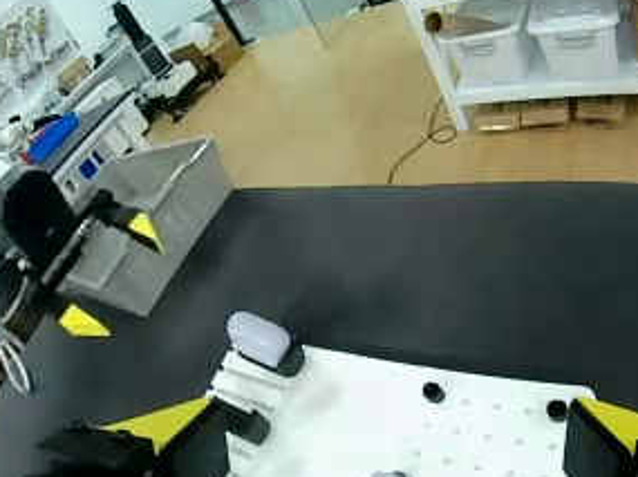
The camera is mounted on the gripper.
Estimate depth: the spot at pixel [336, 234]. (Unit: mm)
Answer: About 458 mm.
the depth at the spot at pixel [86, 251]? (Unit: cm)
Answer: The spot at pixel [86, 251] sits about 77.1 cm away.
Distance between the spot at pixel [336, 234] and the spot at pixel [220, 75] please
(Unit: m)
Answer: Roughly 3.887 m in a straight line.
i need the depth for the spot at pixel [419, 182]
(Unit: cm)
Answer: The depth is 167.9 cm.
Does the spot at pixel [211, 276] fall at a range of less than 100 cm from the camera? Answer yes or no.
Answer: Yes
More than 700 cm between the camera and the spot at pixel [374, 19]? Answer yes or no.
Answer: No
